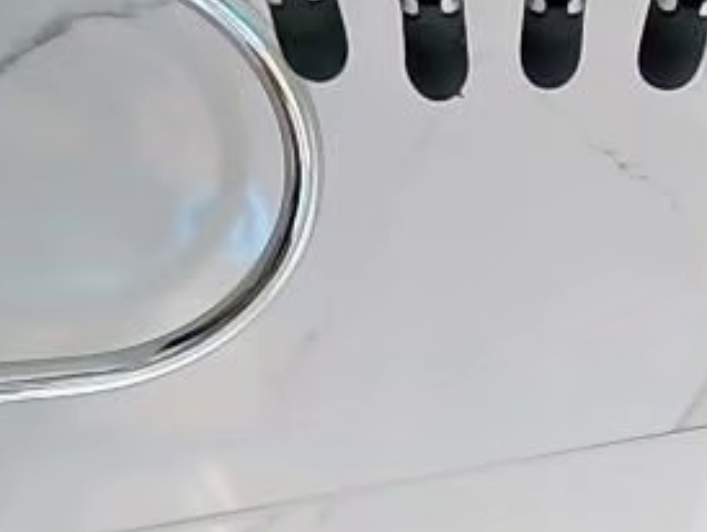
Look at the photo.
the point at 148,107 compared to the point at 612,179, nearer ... the point at 148,107
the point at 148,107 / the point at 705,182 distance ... 40 cm
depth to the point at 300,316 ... 52 cm
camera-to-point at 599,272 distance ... 57 cm
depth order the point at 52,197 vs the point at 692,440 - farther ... the point at 692,440
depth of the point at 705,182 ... 58 cm
